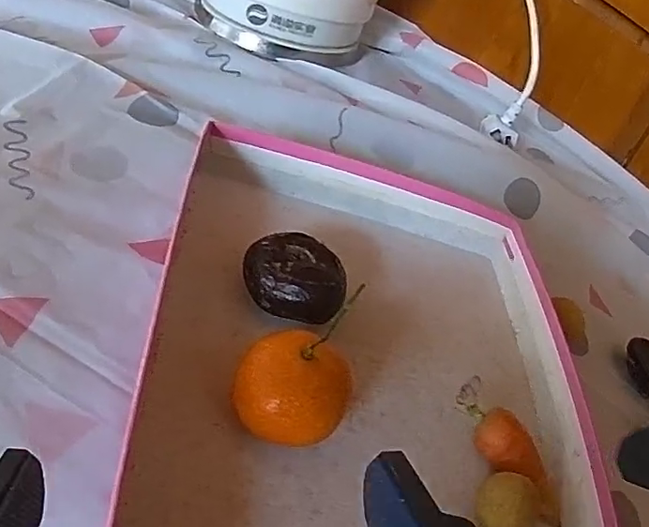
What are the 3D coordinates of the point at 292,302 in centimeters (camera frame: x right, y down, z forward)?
(-1.3, 1.5, 23.0)

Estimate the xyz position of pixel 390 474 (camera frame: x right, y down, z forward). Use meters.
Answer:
(0.014, 0.040, 0.105)

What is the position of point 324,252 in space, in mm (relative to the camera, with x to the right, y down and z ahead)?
(0, -5, 249)

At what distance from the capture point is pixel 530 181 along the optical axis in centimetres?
41.0

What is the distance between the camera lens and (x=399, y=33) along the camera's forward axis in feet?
1.778

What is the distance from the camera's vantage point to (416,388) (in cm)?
24.5

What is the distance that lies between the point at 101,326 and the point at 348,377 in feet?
0.310

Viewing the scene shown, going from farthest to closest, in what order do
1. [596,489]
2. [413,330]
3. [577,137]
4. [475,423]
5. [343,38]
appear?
[577,137]
[343,38]
[413,330]
[475,423]
[596,489]

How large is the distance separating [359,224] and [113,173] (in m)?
0.133

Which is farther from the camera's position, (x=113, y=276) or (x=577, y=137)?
(x=577, y=137)

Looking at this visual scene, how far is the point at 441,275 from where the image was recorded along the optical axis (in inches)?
12.20

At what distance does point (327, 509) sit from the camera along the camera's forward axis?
0.617 ft

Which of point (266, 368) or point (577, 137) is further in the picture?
point (577, 137)

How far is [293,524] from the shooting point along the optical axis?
0.586 ft

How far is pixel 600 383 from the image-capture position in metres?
0.313

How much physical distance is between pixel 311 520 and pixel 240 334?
0.080 meters

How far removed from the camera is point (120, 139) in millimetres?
299

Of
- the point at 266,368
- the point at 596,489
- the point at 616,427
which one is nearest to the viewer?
the point at 266,368

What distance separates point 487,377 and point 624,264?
24.0 cm

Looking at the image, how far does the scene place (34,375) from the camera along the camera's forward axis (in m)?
0.180

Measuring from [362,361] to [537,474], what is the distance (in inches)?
3.58

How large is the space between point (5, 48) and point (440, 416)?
0.348 m

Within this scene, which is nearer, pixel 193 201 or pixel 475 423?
pixel 475 423
